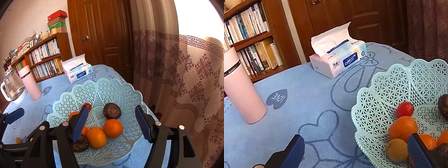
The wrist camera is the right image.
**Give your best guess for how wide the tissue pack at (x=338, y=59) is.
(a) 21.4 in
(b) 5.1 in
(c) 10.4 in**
(b) 5.1 in

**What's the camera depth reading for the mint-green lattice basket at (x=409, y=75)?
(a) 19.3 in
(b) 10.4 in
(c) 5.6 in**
(b) 10.4 in

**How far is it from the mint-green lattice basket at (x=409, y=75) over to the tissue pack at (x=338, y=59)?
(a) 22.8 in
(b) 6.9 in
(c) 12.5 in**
(b) 6.9 in

